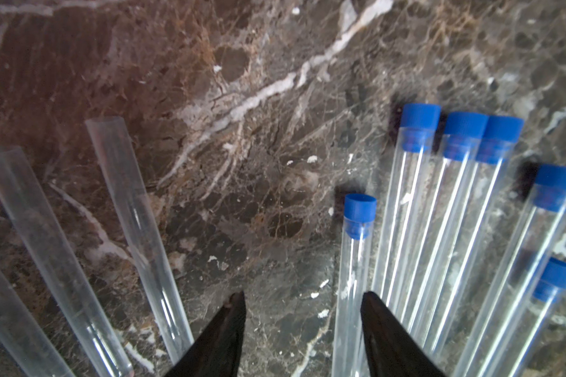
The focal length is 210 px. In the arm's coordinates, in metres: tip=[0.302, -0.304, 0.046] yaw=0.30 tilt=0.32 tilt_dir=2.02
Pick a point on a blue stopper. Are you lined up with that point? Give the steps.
Blue stopper: at (555, 278)
Spot straight below the gripper: (303, 264)
Gap right in the picture: about 0.127 m
Gap up in the picture: about 0.002 m
Picture right, in the arm's axes = (cos(yaw), sin(yaw)) = (cos(0.30), sin(0.30)) = (0.955, 0.296)
Picture up, in the arm's axes = (-sin(yaw), cos(yaw)) = (-0.296, 0.955)
Move = gap right * picture right + gap up * picture up = 0.127 * (0.955, 0.296) + 0.002 * (-0.296, 0.955) = (0.121, 0.040) m
New position = tip + move = (0.302, -0.304) + (0.121, 0.040) = (0.423, -0.264) m
Length of the move = sqrt(0.121^2 + 0.040^2) = 0.127 m
Lined up (within 0.02 m)? 0.127 >= 0.02, so no
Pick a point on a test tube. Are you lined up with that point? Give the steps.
Test tube: at (107, 129)
Spot straight below the gripper: (303, 264)
Gap right in the picture: about -0.107 m
Gap up in the picture: about 0.073 m
Picture right, in the arm's axes = (cos(yaw), sin(yaw)) = (cos(0.30), sin(0.30)) = (0.955, 0.296)
Picture up, in the arm's axes = (-sin(yaw), cos(yaw)) = (-0.296, 0.955)
Move = gap right * picture right + gap up * picture up = -0.107 * (0.955, 0.296) + 0.073 * (-0.296, 0.955) = (-0.124, 0.038) m
New position = tip + move = (0.302, -0.304) + (-0.124, 0.038) = (0.178, -0.266) m
Length of the move = sqrt((-0.124)^2 + 0.038^2) = 0.130 m
Lined up (within 0.02 m)? 0.130 >= 0.02, so no
